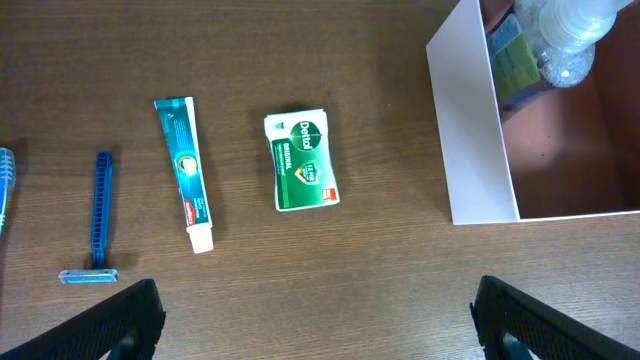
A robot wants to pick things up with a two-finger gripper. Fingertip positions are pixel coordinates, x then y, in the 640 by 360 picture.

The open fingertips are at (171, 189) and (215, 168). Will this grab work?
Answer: Yes

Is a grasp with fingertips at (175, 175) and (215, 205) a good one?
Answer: No

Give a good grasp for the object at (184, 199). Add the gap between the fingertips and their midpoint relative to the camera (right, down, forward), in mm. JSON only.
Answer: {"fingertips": [[167, 177], [216, 167]], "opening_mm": 44, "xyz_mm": [-118, -7, 296]}

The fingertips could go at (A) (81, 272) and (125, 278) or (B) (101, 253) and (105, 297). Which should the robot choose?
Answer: B

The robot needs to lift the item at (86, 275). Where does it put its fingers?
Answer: [[94, 293], [97, 257]]

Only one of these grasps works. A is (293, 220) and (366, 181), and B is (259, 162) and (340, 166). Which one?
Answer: B

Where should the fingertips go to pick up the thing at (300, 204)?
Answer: [[262, 168], [339, 158]]

